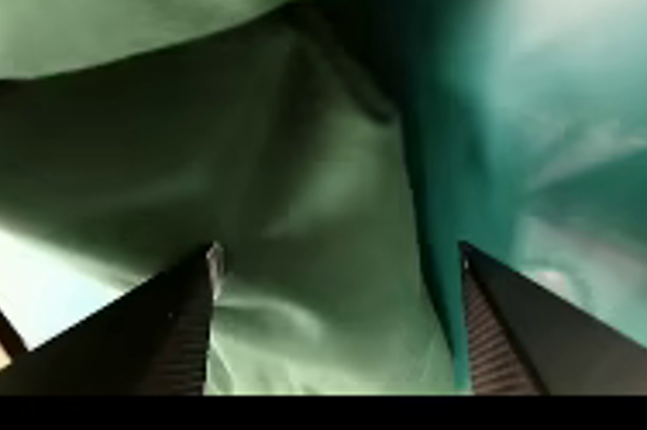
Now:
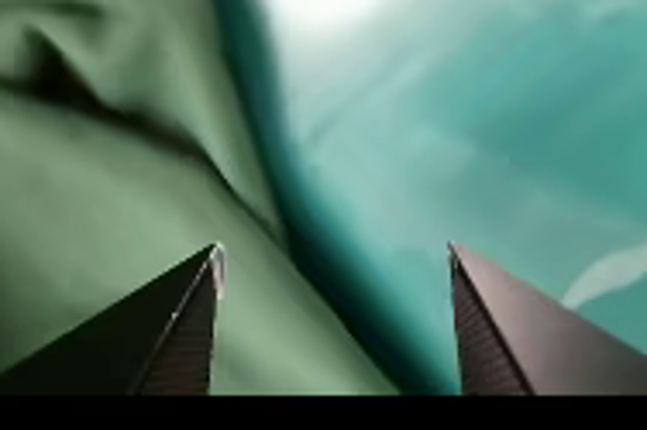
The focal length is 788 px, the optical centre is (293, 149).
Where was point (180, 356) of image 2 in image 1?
on the gripper
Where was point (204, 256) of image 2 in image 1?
on the gripper
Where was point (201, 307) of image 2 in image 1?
on the gripper
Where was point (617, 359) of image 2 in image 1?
on the gripper
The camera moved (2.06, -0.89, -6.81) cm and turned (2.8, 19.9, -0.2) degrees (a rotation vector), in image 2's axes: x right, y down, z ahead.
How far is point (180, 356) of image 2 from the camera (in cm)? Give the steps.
In image 1: it moves with the camera, so can't triangulate
Depth by eye ≈ 14.0 cm
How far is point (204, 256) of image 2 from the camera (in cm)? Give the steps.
In image 1: it moves with the camera, so can't triangulate
Depth by eye ≈ 16.1 cm
